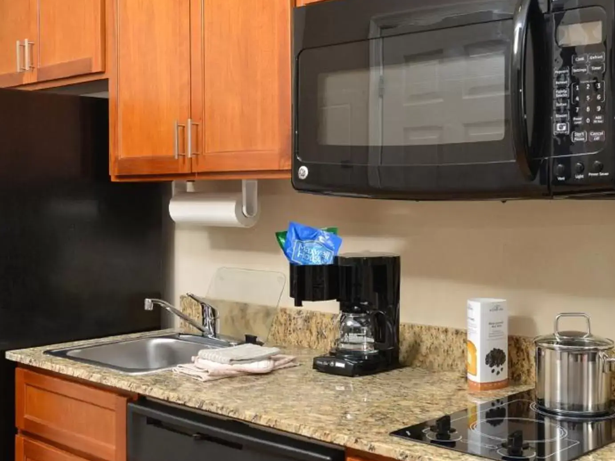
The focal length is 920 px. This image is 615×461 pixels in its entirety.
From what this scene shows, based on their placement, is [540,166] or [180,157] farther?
[180,157]

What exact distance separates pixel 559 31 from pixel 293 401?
85cm

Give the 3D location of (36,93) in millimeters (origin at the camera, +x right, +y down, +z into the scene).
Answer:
(-741, -374, 2485)

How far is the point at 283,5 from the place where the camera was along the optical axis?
2.14 meters

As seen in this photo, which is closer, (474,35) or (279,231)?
(474,35)

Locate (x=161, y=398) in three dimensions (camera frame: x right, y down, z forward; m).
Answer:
(-0.32, 0.37, 1.96)

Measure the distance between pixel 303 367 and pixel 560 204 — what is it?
71 cm

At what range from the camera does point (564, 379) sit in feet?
5.85

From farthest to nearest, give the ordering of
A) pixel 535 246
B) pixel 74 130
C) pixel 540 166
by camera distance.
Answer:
pixel 74 130, pixel 535 246, pixel 540 166

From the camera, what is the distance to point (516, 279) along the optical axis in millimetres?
2139

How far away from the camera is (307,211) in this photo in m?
2.55

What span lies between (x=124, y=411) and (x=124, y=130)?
83 centimetres

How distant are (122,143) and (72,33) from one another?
433mm

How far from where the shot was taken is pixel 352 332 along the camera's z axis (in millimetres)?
2221

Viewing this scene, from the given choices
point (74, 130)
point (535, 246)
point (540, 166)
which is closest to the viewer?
point (540, 166)

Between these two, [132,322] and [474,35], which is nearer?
[474,35]

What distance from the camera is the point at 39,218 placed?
97.7 inches

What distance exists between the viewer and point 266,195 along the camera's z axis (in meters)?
2.65

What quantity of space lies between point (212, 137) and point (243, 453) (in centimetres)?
86

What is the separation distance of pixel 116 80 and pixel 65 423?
3.14 ft

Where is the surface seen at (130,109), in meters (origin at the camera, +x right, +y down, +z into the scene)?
(-0.48, -0.33, 2.49)

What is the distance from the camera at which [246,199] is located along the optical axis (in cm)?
254

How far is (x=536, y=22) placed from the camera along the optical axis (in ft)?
5.38
